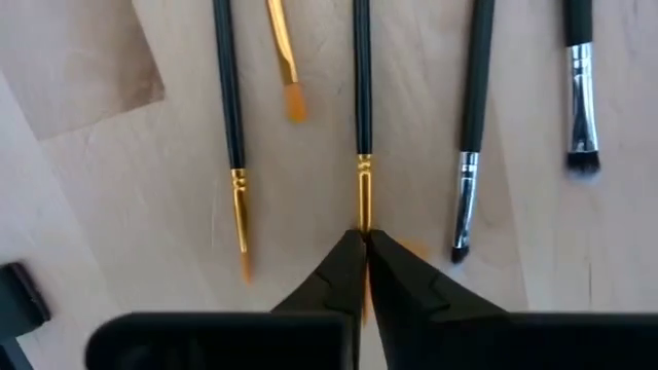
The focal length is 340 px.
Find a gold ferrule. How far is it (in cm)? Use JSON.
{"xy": [364, 165], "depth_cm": 10.4}
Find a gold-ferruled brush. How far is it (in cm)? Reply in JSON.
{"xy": [295, 107], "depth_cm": 10.1}
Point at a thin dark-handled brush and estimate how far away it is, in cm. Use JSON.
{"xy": [469, 190], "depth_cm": 10.2}
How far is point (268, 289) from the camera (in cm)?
11.6
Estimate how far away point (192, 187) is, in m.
0.109
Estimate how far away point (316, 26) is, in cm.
9.6
